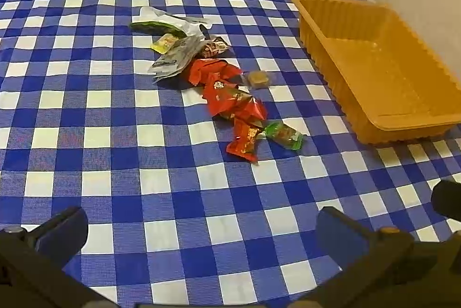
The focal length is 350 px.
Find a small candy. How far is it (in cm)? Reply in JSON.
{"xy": [281, 133], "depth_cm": 36.7}
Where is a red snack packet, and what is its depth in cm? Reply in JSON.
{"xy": [244, 134], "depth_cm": 35.4}
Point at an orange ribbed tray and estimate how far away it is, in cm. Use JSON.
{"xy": [393, 90], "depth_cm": 47.1}
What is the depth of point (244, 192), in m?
0.327
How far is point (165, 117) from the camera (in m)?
0.381
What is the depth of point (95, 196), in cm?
30.3
